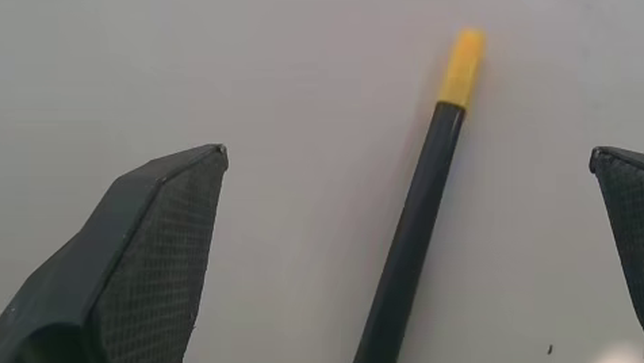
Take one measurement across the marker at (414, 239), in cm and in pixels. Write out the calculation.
Physical size: about 1.0 cm
Edges: (393, 233), (428, 243)
Size in pixels = sqrt((428 - 393)^2 + (243 - 233)^2) = 36 px
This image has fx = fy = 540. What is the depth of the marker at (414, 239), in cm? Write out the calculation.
Distance from the camera = focal length * physical size / size in pixels = 540 * 1.0 / 36 = 15.0 cm
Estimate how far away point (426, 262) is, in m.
0.152
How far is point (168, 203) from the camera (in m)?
0.075
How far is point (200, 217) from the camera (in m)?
0.089
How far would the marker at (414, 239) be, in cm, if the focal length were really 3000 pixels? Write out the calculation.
Distance from the camera = focal length * physical size / size in pixels = 3000 * 1.0 / 36 = 83.3 cm
